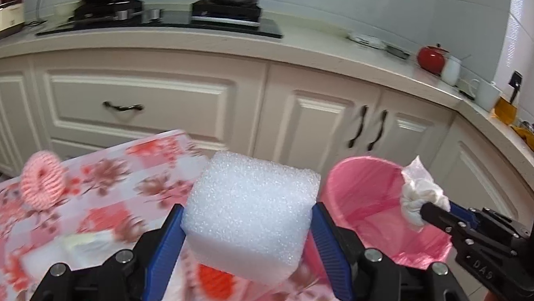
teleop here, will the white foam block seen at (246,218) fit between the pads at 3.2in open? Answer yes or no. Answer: yes
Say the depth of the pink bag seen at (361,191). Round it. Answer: around 44cm
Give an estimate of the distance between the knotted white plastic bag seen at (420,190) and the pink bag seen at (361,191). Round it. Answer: around 26cm
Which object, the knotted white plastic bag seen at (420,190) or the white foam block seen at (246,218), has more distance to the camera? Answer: the knotted white plastic bag
